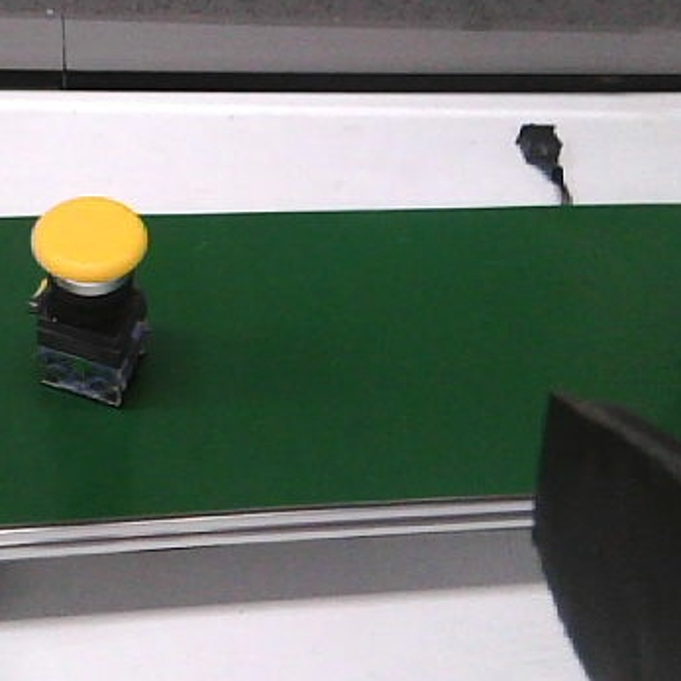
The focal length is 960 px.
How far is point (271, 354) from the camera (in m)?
0.382
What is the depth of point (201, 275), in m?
0.408
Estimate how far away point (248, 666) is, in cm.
36.7
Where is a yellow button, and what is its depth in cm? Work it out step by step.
Pixel: (89, 240)
Edge pixels: (32, 239), (146, 239)
Apparent span = 146 − 32 = 114 px
True span ≈ 3.7 cm
Distance from the camera = focal length × true span ÷ apparent span = 960 × 3.7 ÷ 114 = 31.2 cm
